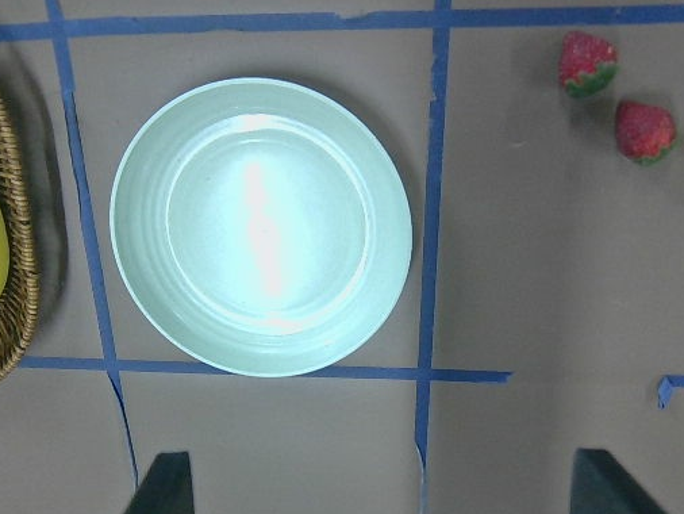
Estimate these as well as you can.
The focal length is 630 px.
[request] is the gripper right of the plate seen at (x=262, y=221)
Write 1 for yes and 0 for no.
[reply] 1
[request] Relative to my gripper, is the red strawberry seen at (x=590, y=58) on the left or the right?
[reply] right
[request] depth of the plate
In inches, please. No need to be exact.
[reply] 17
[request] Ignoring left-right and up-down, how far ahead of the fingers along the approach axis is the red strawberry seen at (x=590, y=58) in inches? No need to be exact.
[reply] 9
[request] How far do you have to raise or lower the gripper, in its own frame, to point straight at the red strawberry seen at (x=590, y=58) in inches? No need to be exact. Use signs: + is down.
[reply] -5
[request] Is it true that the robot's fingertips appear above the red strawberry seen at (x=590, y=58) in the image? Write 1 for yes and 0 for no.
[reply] 0
